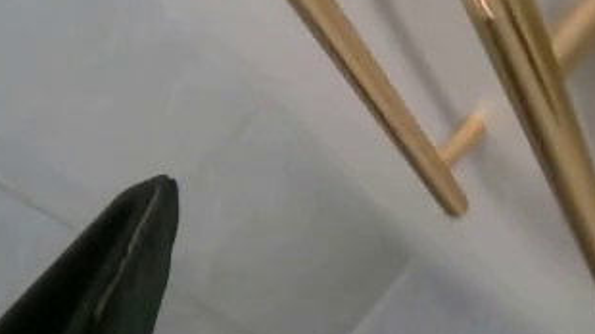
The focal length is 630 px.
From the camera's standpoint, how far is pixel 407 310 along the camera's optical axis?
0.883m

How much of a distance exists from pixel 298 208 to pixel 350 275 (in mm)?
157

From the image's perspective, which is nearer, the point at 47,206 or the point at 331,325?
the point at 47,206

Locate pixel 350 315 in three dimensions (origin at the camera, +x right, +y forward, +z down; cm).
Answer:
(7.6, 88.2, 21.2)

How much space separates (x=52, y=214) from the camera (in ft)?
1.958

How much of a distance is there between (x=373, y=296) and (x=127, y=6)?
1.726 ft

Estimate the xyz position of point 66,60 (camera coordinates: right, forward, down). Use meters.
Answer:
(-0.187, 0.546, -0.086)

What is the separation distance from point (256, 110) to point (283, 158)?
0.232 ft

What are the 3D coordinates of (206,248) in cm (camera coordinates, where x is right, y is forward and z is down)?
(-9.8, 70.1, 9.0)

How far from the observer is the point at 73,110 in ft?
1.862

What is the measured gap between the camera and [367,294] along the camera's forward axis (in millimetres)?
879

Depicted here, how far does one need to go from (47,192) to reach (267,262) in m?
0.268

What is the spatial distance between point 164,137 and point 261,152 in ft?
0.362

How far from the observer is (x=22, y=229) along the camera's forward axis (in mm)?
589

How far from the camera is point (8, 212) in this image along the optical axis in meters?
0.576

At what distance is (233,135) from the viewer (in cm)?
65.7

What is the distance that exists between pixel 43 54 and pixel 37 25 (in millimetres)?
23

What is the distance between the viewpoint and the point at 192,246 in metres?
0.693

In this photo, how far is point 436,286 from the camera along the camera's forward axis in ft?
2.891
